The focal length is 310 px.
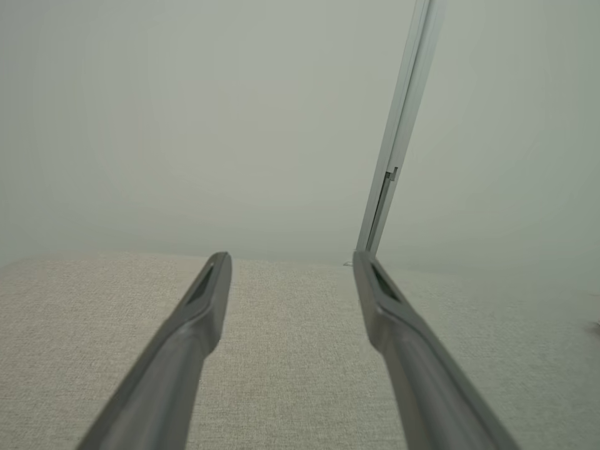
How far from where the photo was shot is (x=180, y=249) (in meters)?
0.740

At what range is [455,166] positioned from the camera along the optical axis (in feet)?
2.562

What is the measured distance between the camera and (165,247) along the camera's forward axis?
2.401 ft

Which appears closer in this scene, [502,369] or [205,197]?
[502,369]

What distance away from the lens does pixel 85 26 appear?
56.6 centimetres

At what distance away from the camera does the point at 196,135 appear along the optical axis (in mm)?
665

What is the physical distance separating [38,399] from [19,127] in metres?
0.634

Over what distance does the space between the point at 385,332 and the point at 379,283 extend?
0.017 m

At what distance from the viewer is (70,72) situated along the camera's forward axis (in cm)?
58.7

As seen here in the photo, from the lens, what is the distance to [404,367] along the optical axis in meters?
0.065

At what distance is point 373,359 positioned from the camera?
294mm

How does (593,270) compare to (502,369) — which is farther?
(593,270)

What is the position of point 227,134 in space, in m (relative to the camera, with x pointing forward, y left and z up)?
(0.674, 0.156, 0.197)

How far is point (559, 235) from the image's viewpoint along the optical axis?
0.884 meters

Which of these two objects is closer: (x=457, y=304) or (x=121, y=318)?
(x=121, y=318)

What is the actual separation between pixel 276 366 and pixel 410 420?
230 millimetres

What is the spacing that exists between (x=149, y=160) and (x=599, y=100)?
1.114 meters

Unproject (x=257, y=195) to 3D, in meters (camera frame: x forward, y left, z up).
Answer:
(0.728, 0.098, 0.070)

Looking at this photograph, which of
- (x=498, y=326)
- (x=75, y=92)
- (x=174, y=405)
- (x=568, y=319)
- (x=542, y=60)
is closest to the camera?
(x=174, y=405)

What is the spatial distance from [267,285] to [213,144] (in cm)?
39.9

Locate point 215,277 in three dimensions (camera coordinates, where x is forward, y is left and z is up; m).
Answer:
(0.091, 0.025, -0.016)

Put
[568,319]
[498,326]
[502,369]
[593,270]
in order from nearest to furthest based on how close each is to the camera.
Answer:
[502,369], [498,326], [568,319], [593,270]

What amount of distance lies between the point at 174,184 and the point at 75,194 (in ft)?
0.703
